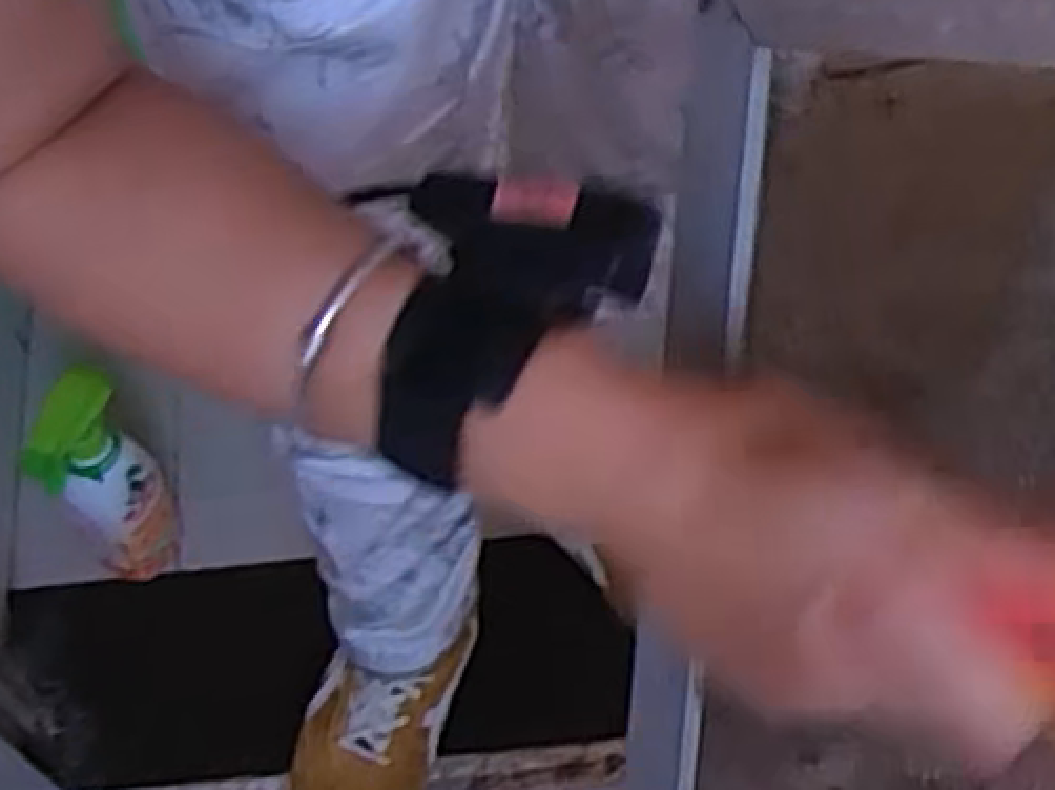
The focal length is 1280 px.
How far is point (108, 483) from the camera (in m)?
0.97
